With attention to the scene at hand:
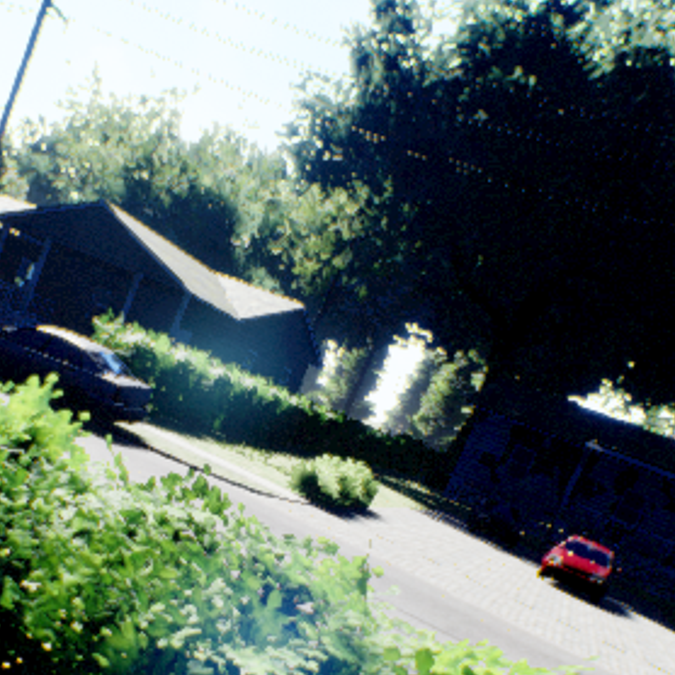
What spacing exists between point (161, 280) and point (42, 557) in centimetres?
3031

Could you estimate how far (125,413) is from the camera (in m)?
16.9

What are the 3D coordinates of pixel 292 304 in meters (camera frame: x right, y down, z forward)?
(-2.47, -1.43, 40.44)

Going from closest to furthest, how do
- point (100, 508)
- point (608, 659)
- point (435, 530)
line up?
point (100, 508)
point (608, 659)
point (435, 530)

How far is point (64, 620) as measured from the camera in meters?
2.18

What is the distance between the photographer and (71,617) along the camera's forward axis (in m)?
2.13

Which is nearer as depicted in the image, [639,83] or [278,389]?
[278,389]

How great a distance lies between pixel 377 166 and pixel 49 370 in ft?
143

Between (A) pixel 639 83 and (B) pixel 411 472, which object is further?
(B) pixel 411 472

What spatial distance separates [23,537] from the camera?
2.28 metres

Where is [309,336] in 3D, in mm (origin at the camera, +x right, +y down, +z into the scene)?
(-1728, 165, 43496)

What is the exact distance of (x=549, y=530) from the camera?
101 ft

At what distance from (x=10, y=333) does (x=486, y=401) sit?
2475 centimetres

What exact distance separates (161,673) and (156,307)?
1429 inches

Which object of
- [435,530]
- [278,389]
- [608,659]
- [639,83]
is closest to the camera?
[608,659]

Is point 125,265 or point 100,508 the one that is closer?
point 100,508

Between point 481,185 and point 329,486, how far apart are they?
3230cm

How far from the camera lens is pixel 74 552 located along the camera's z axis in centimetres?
218

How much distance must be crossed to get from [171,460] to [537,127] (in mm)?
37881

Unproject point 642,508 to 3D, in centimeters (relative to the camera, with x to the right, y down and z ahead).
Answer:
(1306, 765, 3477)

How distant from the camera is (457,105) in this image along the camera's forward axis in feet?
176

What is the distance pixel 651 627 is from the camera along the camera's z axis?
79.1 ft

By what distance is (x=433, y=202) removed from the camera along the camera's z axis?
60.0m
